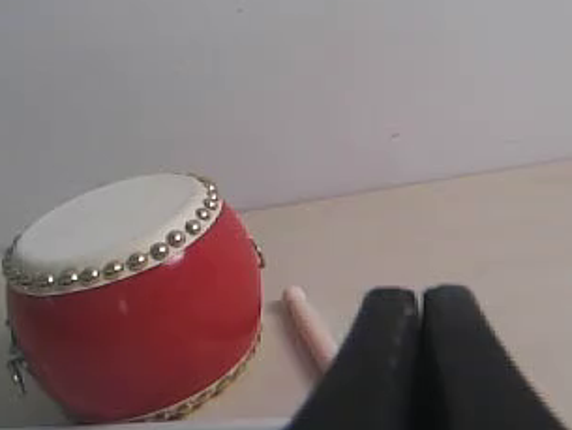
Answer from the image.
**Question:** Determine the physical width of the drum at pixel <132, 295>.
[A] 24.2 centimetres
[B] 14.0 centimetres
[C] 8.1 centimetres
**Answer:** [B] 14.0 centimetres

